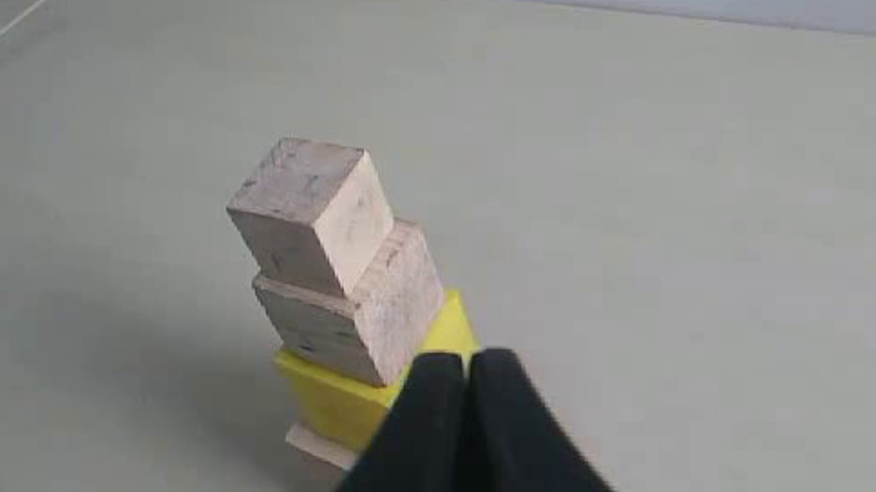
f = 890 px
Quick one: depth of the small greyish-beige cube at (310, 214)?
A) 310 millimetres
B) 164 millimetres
A)
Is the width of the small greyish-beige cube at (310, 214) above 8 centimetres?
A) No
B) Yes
A)
